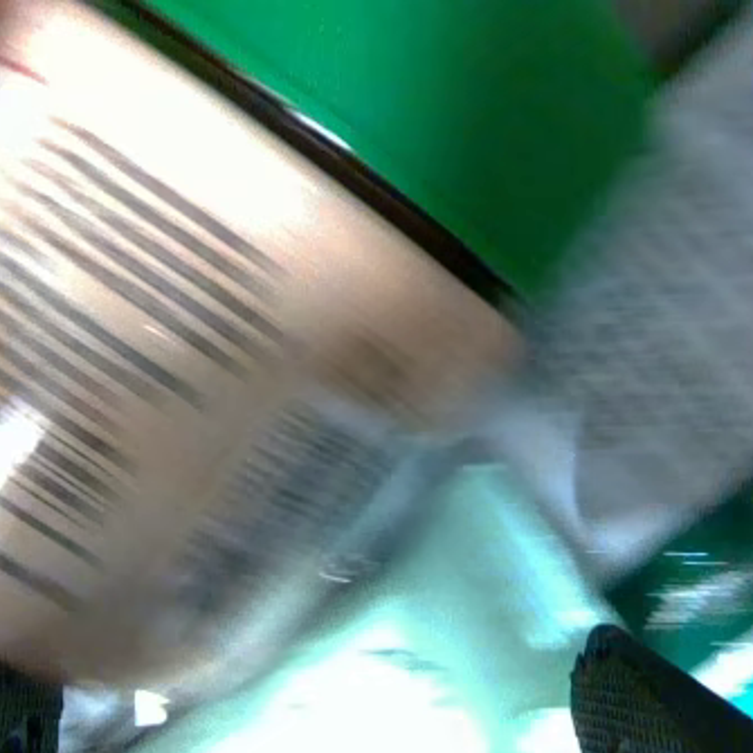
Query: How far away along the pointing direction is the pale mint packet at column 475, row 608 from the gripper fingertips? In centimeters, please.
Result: 0.9 cm.
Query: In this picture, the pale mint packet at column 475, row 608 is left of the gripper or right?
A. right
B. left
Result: A
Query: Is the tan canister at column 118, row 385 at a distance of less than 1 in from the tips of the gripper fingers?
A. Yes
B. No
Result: B
